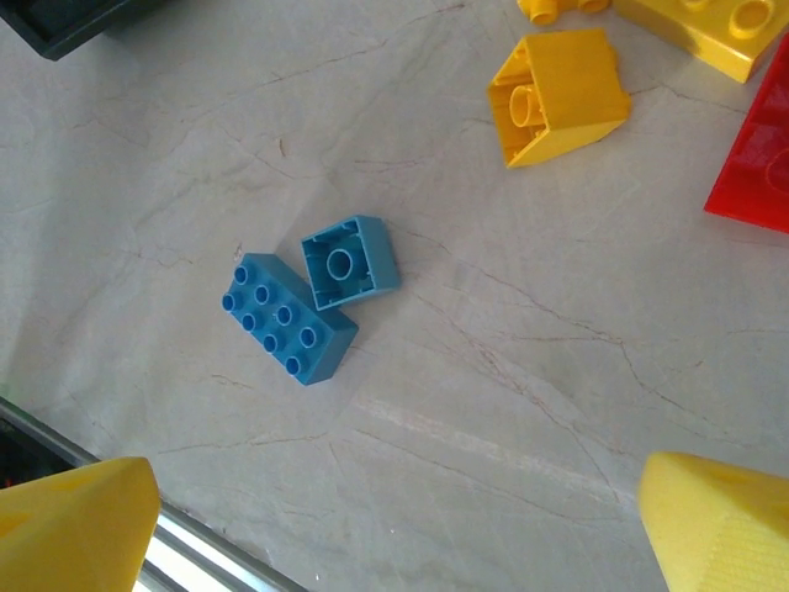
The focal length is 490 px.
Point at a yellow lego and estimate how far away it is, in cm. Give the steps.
Position in the image: (557, 98)
Endpoints: (494, 112), (617, 72)
Size in pixels = sqrt((617 - 494)**2 + (112 - 72)**2) = 129 px
True size ~ 4.1 cm
Distance = focal length * true size / size in pixels = 490 * 4.1 / 129 = 15.6 cm
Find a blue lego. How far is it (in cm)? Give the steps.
Position in the image: (266, 299)
Endpoints: (234, 273), (340, 364)
Size in pixels = sqrt((340 - 234)**2 + (364 - 273)**2) = 140 px
True size ~ 6.6 cm
Distance = focal length * true size / size in pixels = 490 * 6.6 / 140 = 23.1 cm
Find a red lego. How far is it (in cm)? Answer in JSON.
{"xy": [752, 188], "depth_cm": 12.9}
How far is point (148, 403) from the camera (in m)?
0.308
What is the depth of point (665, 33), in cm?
15.2
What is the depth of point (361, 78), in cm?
21.5
